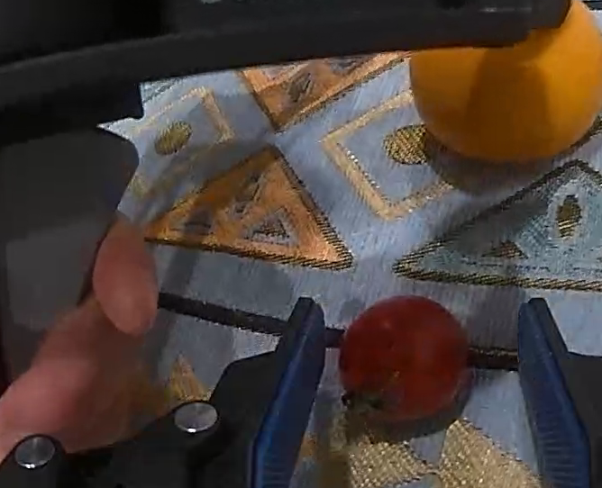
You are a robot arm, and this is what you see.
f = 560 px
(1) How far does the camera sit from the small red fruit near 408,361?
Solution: 11.0 cm
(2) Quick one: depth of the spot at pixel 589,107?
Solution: 12.9 cm
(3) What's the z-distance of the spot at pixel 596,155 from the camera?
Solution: 14.0 cm
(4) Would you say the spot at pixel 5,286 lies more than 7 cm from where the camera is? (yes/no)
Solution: Yes
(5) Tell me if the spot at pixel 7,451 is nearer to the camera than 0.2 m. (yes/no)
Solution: Yes
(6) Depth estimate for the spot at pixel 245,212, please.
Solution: 18.2 cm
